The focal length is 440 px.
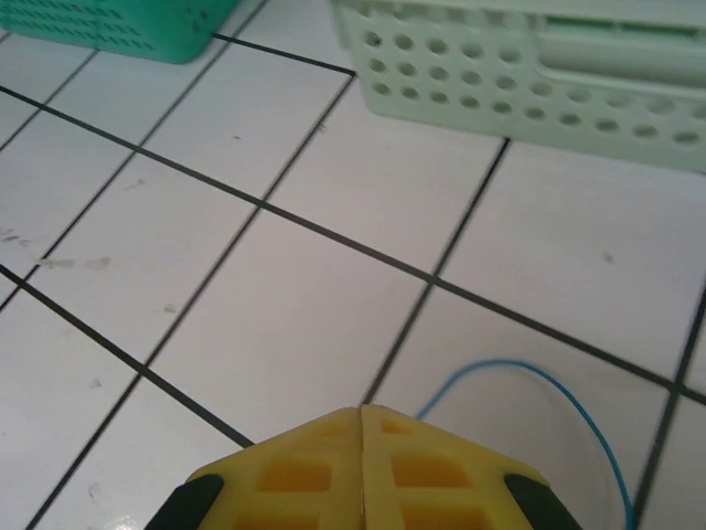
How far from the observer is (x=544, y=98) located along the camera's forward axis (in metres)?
0.18

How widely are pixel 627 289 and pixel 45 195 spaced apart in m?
0.32

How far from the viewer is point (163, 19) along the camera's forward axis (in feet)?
0.84

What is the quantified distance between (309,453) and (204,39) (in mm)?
299

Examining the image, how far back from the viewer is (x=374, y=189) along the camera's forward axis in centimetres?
22.1

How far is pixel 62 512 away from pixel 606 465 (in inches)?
8.55

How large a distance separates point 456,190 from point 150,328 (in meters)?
0.16

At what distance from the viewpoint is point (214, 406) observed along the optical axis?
189 mm

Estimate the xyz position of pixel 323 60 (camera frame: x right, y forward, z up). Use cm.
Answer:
(-1.8, 26.8, 12.9)

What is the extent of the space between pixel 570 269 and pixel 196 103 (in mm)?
236

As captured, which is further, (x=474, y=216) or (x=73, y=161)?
(x=73, y=161)

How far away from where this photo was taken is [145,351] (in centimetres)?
20.7

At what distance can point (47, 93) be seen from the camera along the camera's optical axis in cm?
30.6

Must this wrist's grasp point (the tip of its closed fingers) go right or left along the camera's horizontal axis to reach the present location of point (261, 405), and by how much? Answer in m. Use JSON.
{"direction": "left", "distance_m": 0.041}

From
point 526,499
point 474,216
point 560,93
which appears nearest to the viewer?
point 526,499

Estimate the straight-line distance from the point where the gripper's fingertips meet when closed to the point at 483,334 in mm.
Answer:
103

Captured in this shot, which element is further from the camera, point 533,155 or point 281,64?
point 281,64

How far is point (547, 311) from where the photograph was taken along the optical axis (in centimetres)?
18.0

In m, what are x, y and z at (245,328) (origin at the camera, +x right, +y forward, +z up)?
(-0.050, 0.202, -0.027)

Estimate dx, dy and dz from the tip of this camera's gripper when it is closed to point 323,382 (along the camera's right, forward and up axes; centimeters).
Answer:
(-1.4, 9.2, -1.3)

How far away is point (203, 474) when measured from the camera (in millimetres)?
65

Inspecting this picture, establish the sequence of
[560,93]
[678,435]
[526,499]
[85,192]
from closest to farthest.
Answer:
[526,499] → [678,435] → [560,93] → [85,192]

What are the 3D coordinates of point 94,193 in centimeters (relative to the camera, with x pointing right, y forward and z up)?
(-15.4, 25.7, 4.5)

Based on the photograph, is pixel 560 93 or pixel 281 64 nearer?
pixel 560 93

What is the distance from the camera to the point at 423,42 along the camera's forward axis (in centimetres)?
18.0

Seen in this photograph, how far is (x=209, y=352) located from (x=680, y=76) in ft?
0.71

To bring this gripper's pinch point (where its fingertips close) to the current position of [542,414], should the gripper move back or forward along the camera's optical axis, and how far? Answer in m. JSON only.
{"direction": "forward", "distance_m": 0.071}
